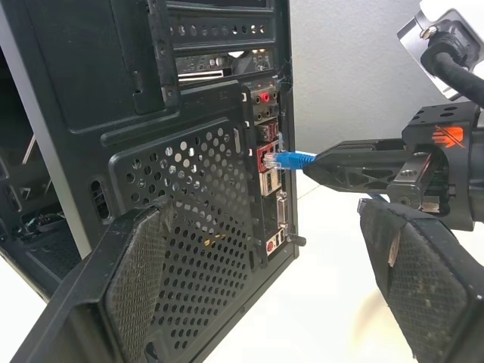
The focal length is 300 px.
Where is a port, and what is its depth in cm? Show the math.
Pixel: (269, 178)
Opposite edges: (269, 170), (271, 193)
Apparent span = √((271 - 269)² + (193 - 170)²) = 23 px
Real span ≈ 2.0 cm
Distance = focal length · real span / apparent span = 300 · 2.0 / 23 = 26.1 cm
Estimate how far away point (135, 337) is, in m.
0.07
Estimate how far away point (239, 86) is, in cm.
20.3
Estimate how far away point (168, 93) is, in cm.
16.0
